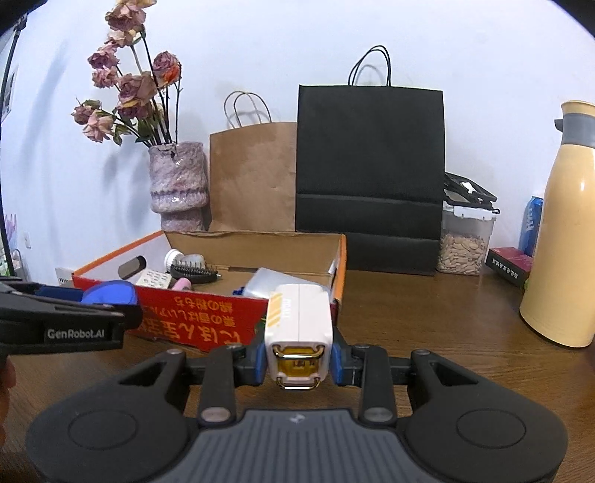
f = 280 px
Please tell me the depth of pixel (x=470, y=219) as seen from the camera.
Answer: 40.5 cm or so.
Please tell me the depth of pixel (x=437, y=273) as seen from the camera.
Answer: 45.3 cm or so.
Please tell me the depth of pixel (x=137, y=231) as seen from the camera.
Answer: 72.0 cm or so.
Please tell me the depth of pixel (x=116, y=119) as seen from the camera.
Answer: 47.4 cm or so.
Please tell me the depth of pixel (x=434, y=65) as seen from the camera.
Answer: 40.4 cm or so.
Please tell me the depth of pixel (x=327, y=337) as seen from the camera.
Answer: 11.7 cm or so.
